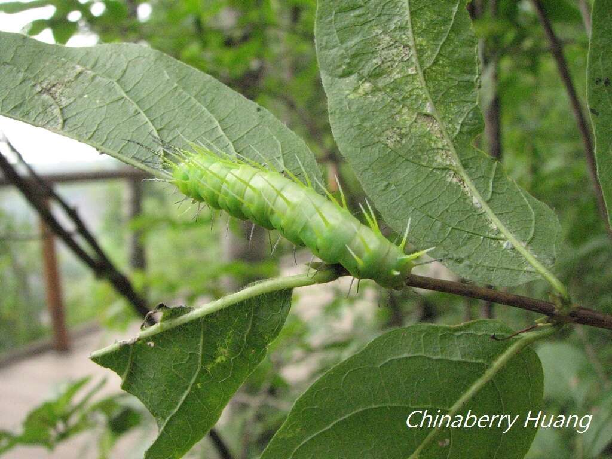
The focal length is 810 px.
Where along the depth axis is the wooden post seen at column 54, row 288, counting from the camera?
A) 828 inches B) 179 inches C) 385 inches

B)

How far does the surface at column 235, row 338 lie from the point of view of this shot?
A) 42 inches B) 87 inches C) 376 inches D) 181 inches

A)

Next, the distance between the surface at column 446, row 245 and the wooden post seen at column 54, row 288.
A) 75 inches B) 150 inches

B)

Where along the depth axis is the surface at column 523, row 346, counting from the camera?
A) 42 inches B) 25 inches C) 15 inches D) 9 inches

A)

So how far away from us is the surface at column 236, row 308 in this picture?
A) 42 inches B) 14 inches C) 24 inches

A)

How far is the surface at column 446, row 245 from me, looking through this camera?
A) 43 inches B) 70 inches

A)

